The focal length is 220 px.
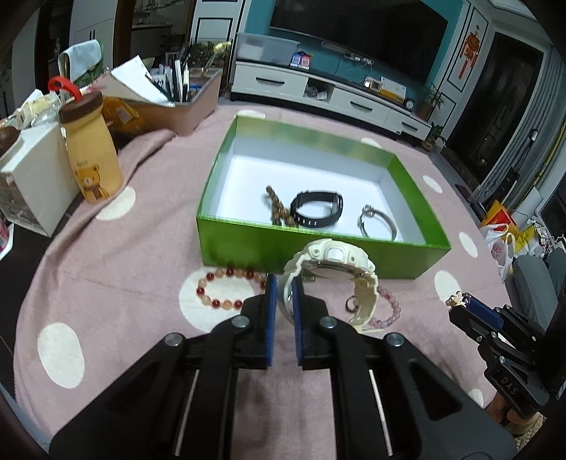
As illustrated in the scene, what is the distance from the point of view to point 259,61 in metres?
1.369

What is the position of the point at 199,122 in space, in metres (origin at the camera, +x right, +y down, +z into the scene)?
(-0.170, -0.206, 0.385)

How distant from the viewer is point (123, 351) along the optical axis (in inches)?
4.98

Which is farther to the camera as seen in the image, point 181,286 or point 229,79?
point 229,79

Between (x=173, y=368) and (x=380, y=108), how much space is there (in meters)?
2.170

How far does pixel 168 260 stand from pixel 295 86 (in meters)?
1.792

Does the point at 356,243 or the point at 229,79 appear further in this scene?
the point at 229,79

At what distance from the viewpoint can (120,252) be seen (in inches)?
7.27

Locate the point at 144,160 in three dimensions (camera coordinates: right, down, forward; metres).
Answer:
(-0.221, -0.102, 0.285)

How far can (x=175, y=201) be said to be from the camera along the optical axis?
24.9cm

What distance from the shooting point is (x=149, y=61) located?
31.6cm

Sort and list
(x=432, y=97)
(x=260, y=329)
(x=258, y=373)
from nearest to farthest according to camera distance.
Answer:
1. (x=260, y=329)
2. (x=258, y=373)
3. (x=432, y=97)

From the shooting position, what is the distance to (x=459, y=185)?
1752 mm

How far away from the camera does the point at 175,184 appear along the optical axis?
267 mm

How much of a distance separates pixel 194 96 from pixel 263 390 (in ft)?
1.501

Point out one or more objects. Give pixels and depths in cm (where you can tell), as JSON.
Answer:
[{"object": "cream digital watch", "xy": [331, 264], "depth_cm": 12.0}, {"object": "black watch", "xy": [317, 209], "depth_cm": 29.6}, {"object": "thin silver bracelet watch", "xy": [377, 221]}, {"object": "small ring", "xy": [351, 303]}, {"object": "wooden bead bracelet", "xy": [278, 209]}, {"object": "pale pink bead bracelet", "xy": [393, 311]}]

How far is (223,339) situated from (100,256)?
21.0cm

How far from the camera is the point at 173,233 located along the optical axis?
0.219m
